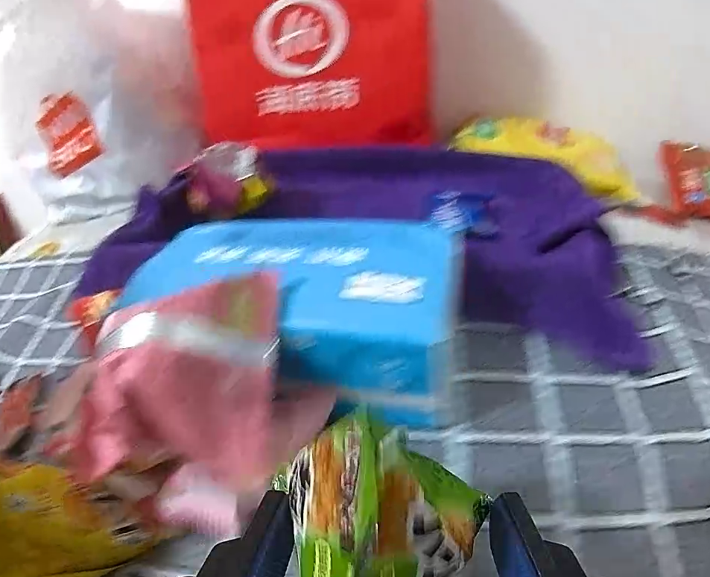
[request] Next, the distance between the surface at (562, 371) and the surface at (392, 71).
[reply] roughly 12.0 inches
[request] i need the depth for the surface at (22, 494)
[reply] roughly 4.5 inches
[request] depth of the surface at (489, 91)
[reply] roughly 18.6 inches
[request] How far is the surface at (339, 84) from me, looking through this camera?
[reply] roughly 16.0 inches
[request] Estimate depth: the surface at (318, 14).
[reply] roughly 14.6 inches
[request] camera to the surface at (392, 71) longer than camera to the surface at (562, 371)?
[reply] yes
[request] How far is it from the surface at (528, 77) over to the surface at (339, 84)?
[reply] roughly 8.4 inches
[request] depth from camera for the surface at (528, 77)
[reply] roughly 17.9 inches
